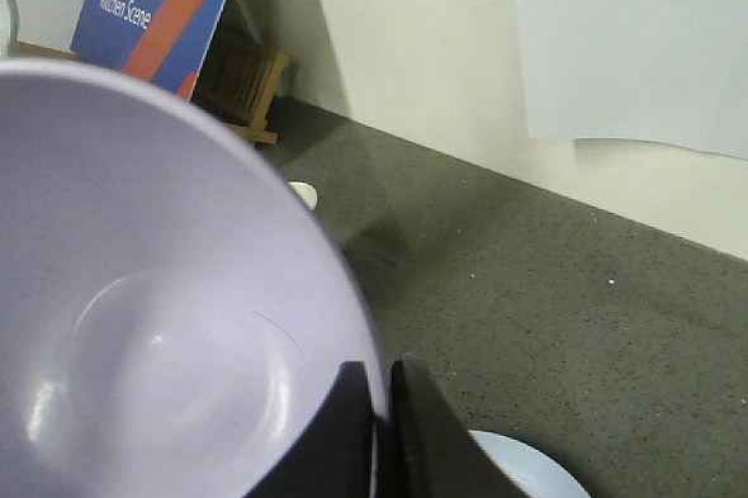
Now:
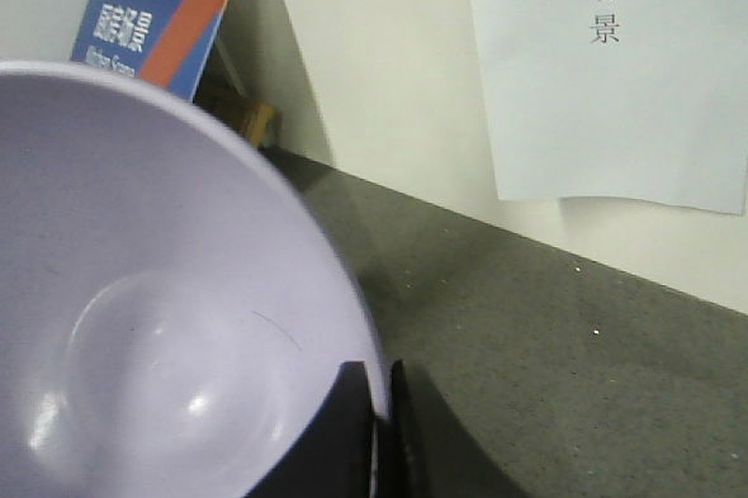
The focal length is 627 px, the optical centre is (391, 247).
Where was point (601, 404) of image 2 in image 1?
[613, 351]
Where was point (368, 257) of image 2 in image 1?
[382, 207]
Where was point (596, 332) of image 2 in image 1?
[611, 282]
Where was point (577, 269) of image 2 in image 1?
[594, 220]
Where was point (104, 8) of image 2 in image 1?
out of view
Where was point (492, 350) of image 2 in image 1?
[506, 298]
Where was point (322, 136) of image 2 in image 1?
[339, 86]
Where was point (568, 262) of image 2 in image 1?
[586, 214]
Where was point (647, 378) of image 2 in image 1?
[659, 326]
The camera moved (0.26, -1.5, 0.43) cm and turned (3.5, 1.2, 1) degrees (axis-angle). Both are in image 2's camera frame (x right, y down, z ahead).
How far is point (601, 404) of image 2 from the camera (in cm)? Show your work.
In image 1: (613, 351)
Lens distortion: small
With the camera's turn undone = (613, 351) rotated by (-3.5, -1.2, -1) degrees = (603, 386)
Shift in y = 386 - 404 = -18 px
Pixels from centre = 386 - 247 = 139 px
Depth = (focal length · move down - pixels from centre · move ahead) / shift = (627 · (-1.5) - 139 · 0.43) / (-18) = (-940.5 - 59.77) / (-18) = -1000.27 / (-18) = 55.6 cm
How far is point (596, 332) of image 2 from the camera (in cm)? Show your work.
In image 1: (611, 282)
Lens distortion: small
With the camera's turn undone = (611, 282) rotated by (-3.5, -1.2, -1) degrees = (598, 316)
Shift in y = 316 - 332 = -16 px
Pixels from centre = 316 - 247 = 69 px
Depth = (focal length · move down - pixels from centre · move ahead) / shift = (627 · (-1.5) - 69 · 0.43) / (-16) = (-940.5 - 29.67) / (-16) = -970.17 / (-16) = 60.6 cm
